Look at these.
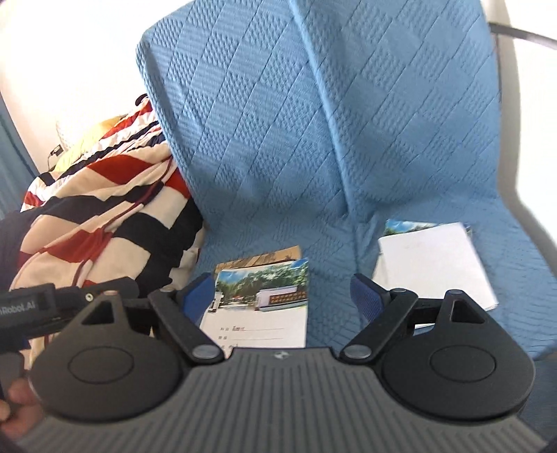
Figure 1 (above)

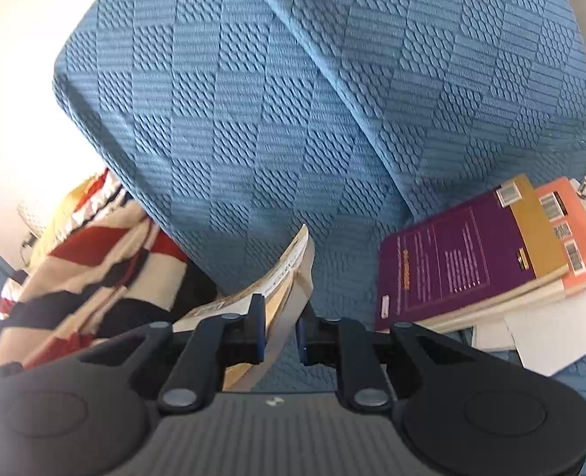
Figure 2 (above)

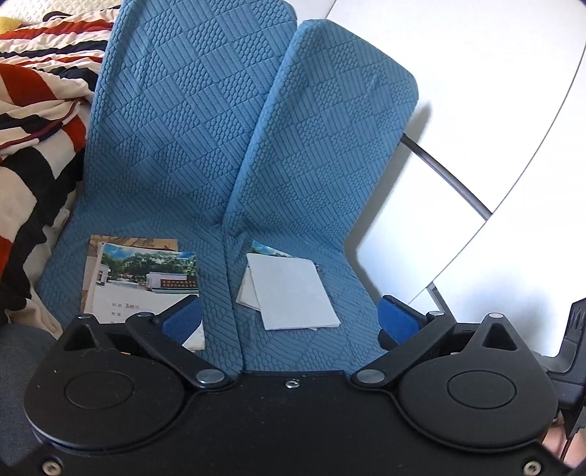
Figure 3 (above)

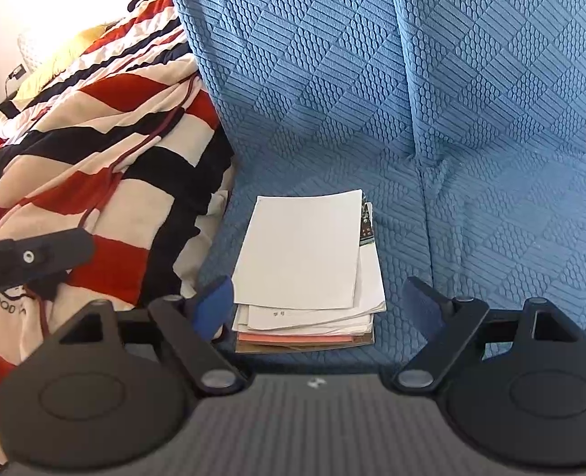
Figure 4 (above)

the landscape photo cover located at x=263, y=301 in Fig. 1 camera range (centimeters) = 42.9
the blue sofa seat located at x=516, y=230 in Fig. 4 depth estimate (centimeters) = 41.4
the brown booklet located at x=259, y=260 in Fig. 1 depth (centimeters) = 50.5
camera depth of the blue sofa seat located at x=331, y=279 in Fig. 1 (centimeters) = 44.0
